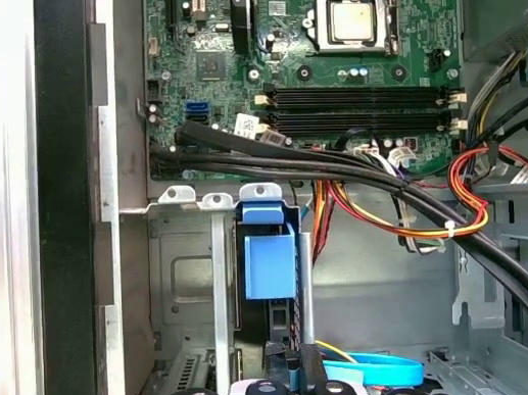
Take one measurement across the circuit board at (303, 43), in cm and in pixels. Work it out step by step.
Physical size ≈ 24.4 cm
Opposite edges: (147, 49), (457, 38)
Size in pixels = sqrt((457 - 147)^2 + (49 - 38)^2) = 310 px
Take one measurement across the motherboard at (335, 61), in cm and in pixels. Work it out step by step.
Physical size ≈ 24.5 cm
Opposite edges: (146, 61), (459, 61)
Size in pixels = 459 - 146 = 313 px
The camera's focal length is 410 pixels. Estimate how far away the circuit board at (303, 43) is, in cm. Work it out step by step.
Depth = focal length * physical size / size in pixels = 410 * 24.4 / 310 = 32.3 cm
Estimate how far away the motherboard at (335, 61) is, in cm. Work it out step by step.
Depth = focal length * physical size / size in pixels = 410 * 24.5 / 313 = 32.1 cm
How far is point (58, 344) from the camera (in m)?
0.145
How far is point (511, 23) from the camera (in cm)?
27.2
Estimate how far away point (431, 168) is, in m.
0.317
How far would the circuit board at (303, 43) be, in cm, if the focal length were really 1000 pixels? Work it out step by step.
Depth = focal length * physical size / size in pixels = 1000 * 24.4 / 310 = 78.7 cm
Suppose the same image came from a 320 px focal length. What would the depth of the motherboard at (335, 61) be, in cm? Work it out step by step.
Depth = focal length * physical size / size in pixels = 320 * 24.5 / 313 = 25.0 cm
